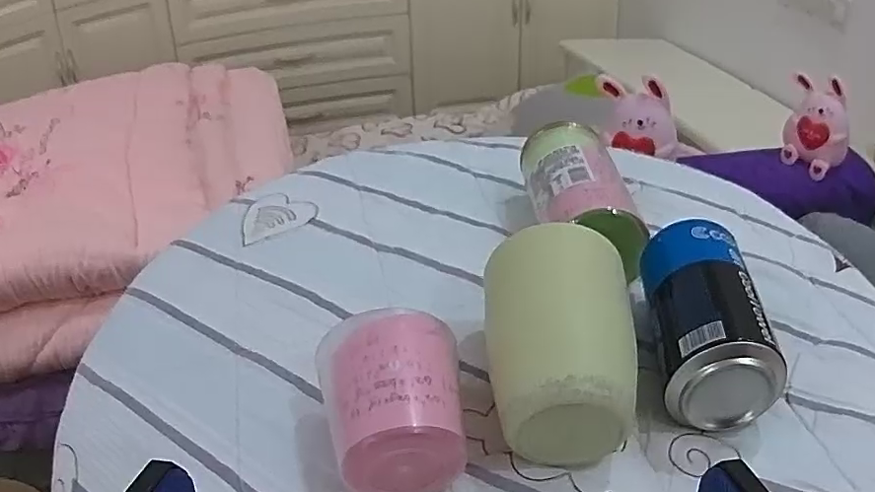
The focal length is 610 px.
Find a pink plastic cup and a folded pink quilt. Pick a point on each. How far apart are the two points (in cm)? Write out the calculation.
Pink plastic cup: at (394, 396), depth ≈ 24.9 cm
Folded pink quilt: at (60, 233), depth ≈ 76.3 cm
Difference in the image plane ≈ 55.4 cm
Depth difference = 76.3 - 24.9 = 51.4 cm
Total distance = sqrt(difference in the image plane^2 + depth difference^2) = sqrt(55.4^2 + 51.4^2) = 75.6 cm
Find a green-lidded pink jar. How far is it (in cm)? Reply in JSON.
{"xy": [578, 185], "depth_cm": 37.1}
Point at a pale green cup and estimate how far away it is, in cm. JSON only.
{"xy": [559, 337], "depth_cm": 26.4}
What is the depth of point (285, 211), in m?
0.465
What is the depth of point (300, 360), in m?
0.341
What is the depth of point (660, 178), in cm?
50.4
